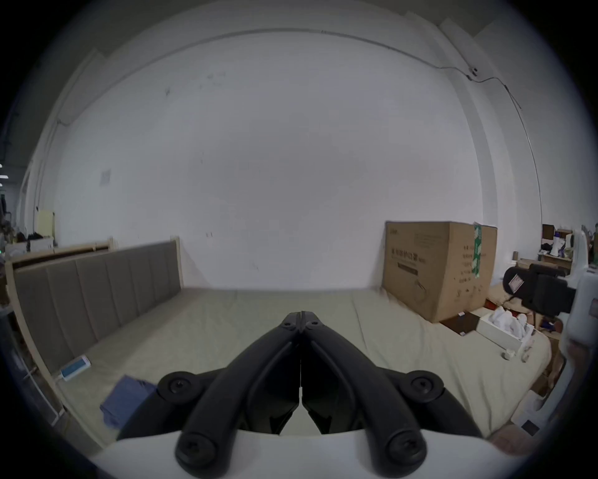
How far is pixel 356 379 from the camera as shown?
0.05 m

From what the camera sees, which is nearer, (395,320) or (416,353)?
(416,353)

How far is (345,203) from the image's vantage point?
46.03 inches

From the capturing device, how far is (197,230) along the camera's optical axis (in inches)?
44.40

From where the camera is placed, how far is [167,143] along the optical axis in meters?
1.05

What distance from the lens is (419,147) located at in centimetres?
114.3

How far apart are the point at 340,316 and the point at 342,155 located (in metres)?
1.03

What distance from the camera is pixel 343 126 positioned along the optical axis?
1.12 meters

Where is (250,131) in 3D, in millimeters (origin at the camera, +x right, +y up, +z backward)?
(-351, 782, -1094)

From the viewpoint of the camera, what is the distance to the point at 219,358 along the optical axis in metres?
0.47

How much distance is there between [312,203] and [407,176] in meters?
0.81

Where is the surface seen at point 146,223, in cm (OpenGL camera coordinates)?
(-124.1, 13.7, -109.1)

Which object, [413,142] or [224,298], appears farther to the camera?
[413,142]

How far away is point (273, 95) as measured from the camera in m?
1.08

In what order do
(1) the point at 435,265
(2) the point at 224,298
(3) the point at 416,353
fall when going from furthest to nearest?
(2) the point at 224,298 > (1) the point at 435,265 > (3) the point at 416,353

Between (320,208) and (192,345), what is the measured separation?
3.435ft

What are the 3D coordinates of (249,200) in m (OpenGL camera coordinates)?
(-0.331, 0.262, -1.134)

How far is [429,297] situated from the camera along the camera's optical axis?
705 mm

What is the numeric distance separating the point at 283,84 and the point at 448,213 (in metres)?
1.79

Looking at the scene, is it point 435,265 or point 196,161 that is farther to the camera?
point 196,161

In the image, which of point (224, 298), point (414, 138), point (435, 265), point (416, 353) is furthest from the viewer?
point (414, 138)

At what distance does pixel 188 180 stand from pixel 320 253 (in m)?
1.10

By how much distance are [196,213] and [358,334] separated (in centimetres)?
123.2
